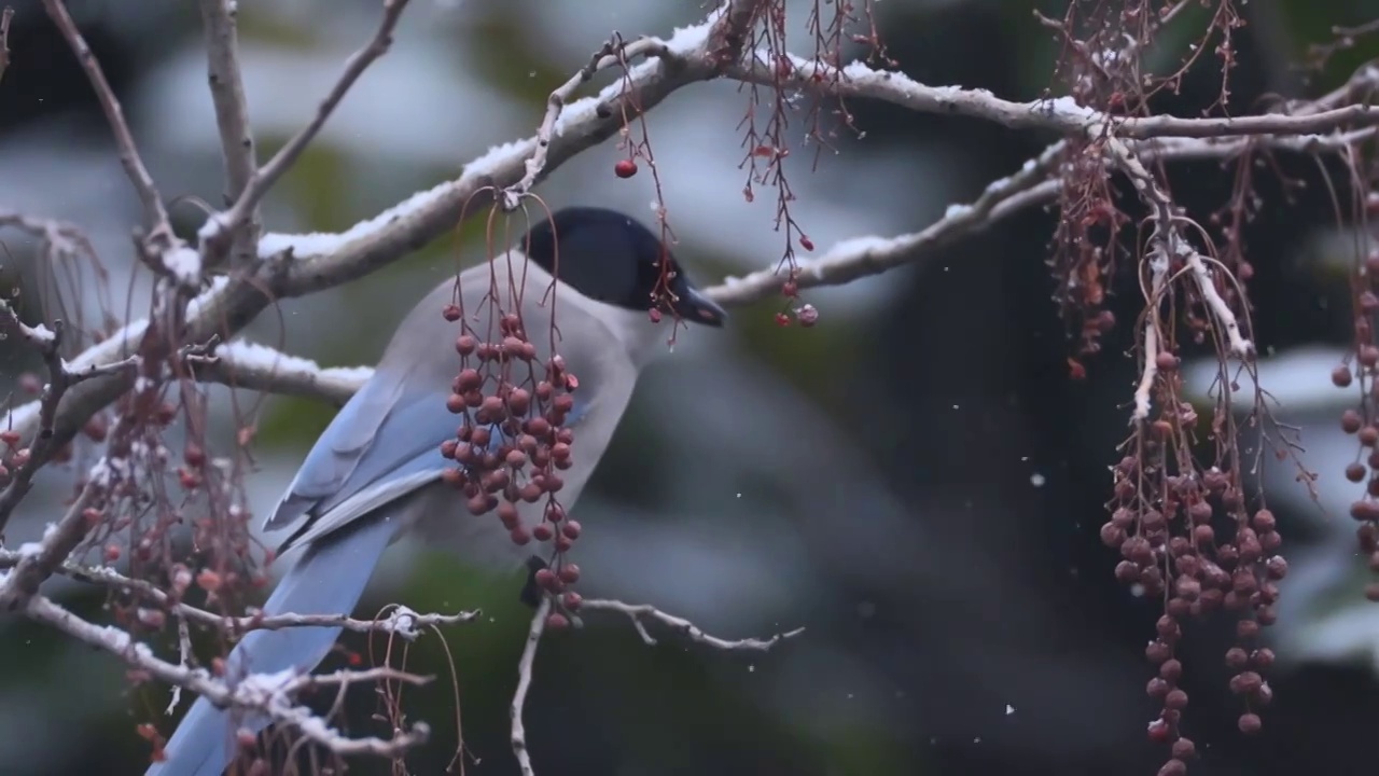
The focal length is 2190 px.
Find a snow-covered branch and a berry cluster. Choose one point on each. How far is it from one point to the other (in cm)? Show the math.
Snow-covered branch: at (242, 689), depth ≈ 43.4 cm
Berry cluster: at (515, 441), depth ≈ 49.3 cm
Gap in the image plane ≈ 6.8 cm
Depth gap = 49.3 - 43.4 = 5.9 cm
Straight-line distance = √(gap in the image plane² + depth gap²) = √(6.8² + 5.9²) = 9.0 cm
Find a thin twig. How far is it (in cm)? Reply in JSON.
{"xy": [681, 625], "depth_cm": 60.1}
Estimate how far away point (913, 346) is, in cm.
82.7
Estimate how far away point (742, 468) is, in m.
0.812
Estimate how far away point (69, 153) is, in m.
0.737
